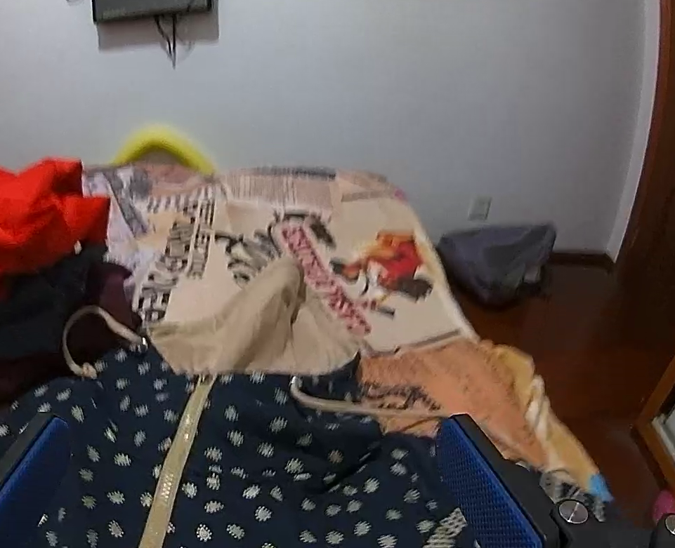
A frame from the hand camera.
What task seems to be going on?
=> Handling or folding clothes
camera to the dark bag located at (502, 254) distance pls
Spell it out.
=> one hundred forty-two centimetres
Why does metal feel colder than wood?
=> Metal conducts heat away from your skin faster than wood does.
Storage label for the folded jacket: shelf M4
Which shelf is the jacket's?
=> The folded jacket goes on shelf M4.
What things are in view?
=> Clothes, printed bedding, grey bag, wall outlet, yellow curved object
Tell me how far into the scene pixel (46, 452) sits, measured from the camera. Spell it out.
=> eight centimetres
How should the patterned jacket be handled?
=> Gently, keeping the zipper and cords from snagging
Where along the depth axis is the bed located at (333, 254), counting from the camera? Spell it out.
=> sixty-six centimetres
